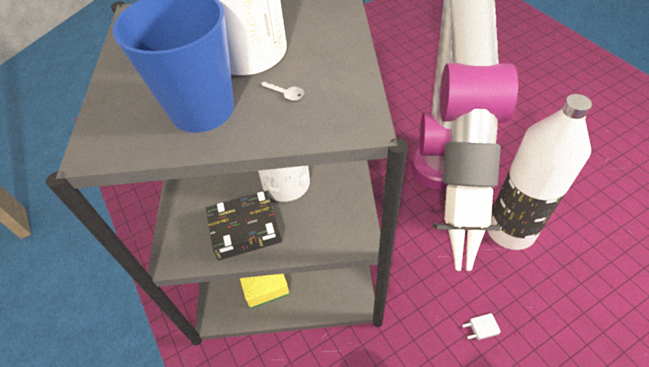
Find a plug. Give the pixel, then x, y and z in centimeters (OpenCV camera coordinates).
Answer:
[483,326], at (24.9, 22.5, 70.3)

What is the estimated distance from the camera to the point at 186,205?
617mm

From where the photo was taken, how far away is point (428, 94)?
1048 mm

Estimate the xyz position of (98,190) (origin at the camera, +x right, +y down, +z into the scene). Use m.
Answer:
(-0.909, 0.029, 1.801)

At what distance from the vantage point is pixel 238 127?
0.41 meters

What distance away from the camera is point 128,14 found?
362mm

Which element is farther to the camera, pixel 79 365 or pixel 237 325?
pixel 79 365

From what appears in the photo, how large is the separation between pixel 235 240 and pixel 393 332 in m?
0.33

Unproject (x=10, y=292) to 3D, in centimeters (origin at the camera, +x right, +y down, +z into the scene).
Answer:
(-108.8, 37.8, 155.1)

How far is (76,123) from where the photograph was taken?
42.4cm

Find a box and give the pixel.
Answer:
(242, 225)

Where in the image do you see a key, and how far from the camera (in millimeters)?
(288, 93), 429 millimeters

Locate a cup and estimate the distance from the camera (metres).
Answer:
(184, 69), 0.342 metres

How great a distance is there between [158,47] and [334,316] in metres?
0.50

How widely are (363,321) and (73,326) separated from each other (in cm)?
117.8

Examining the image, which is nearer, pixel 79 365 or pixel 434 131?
pixel 434 131

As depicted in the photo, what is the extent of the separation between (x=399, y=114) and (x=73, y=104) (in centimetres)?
177.3

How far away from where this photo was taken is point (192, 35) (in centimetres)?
40.1

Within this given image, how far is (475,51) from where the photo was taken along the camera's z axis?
612 millimetres

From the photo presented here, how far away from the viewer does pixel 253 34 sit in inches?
16.24

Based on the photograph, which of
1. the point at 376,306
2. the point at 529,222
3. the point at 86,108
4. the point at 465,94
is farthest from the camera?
the point at 529,222
